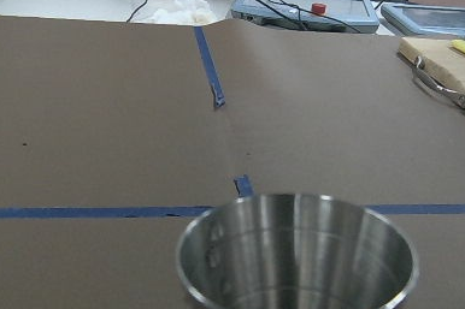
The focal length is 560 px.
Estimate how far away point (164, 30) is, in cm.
66.6
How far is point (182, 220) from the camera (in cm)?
32.4
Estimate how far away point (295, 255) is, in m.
0.218
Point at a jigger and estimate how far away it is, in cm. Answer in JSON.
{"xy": [299, 281], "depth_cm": 21.6}
